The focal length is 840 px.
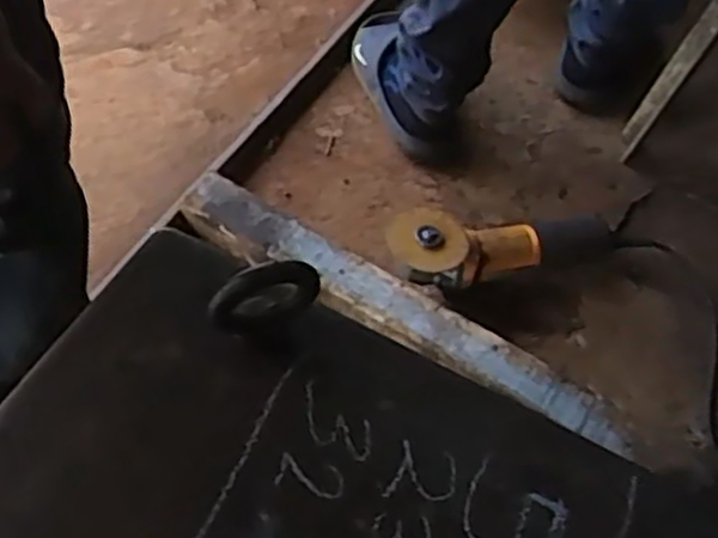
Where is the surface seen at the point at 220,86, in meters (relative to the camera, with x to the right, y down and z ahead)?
(-0.193, -0.257, 1.185)

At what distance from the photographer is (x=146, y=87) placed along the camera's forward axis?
3.930 feet

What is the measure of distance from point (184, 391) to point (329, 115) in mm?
886

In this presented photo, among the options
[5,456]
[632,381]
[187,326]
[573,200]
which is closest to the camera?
[5,456]

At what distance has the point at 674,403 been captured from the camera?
3.263 ft

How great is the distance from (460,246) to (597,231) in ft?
0.786

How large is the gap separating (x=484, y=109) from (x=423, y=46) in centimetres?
25.5

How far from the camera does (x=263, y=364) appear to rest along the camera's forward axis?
1.013 feet

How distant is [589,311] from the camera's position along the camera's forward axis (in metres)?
1.019

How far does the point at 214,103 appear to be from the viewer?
1165mm

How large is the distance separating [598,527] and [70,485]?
0.587 ft

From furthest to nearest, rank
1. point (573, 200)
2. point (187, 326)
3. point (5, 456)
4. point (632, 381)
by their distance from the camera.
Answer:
point (573, 200)
point (632, 381)
point (187, 326)
point (5, 456)

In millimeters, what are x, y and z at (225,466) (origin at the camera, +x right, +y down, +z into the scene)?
(-45, 67, 287)

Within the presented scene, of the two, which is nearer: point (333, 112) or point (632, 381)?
point (632, 381)

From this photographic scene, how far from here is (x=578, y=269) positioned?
1.027 metres

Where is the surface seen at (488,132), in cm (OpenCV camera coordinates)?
(18.6, -19.6, 119.5)

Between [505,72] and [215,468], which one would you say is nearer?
[215,468]

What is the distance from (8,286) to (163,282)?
33.6 cm

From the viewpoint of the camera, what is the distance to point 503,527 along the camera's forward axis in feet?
0.954

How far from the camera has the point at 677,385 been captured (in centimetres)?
101.2

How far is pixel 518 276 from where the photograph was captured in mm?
1006

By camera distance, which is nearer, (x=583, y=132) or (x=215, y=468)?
(x=215, y=468)

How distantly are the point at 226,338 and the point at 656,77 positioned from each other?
0.968 metres
